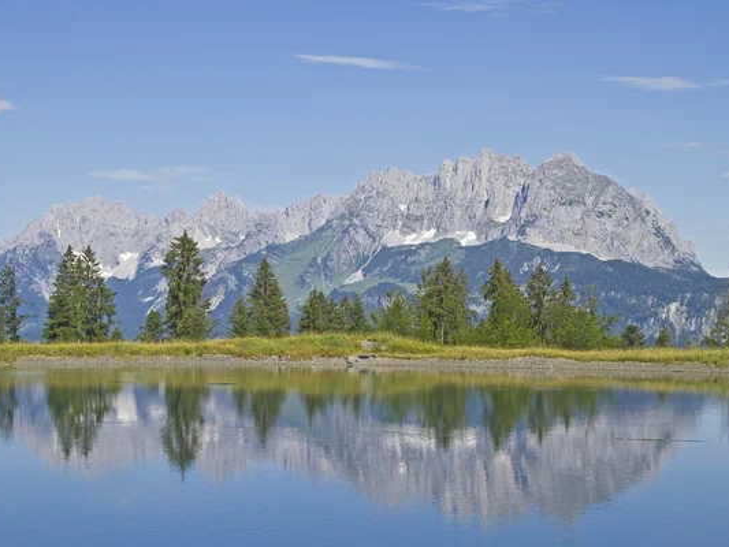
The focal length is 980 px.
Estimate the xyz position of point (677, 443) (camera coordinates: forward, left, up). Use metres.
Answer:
(47.95, -15.18, -8.26)

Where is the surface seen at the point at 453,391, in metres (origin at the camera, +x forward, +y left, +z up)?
(69.79, -6.29, -8.38)

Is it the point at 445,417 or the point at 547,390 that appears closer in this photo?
the point at 445,417

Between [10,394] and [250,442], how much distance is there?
1018 inches

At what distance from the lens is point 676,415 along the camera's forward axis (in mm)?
58243

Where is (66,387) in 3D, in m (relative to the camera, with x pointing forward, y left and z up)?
(68.70, 20.90, -8.01)

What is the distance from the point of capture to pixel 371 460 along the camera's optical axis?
4210cm

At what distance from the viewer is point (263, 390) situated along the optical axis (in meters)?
68.4

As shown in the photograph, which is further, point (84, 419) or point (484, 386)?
point (484, 386)

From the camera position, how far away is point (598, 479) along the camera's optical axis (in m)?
39.0

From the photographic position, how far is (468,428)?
5149 centimetres

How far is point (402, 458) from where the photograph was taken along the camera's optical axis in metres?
42.5

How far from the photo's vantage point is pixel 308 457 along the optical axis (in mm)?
43124

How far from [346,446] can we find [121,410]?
57.3ft

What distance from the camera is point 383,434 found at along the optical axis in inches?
1925

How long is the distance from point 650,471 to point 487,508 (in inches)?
412

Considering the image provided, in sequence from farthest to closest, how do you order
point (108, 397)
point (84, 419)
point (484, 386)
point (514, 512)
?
point (484, 386), point (108, 397), point (84, 419), point (514, 512)

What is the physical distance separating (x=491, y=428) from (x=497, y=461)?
9.69 metres

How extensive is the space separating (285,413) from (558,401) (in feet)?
61.7

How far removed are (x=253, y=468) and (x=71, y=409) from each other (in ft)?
67.6

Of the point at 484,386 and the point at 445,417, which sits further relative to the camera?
the point at 484,386

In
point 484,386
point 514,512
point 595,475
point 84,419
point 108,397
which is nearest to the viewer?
point 514,512

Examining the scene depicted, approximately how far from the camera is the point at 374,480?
3798cm
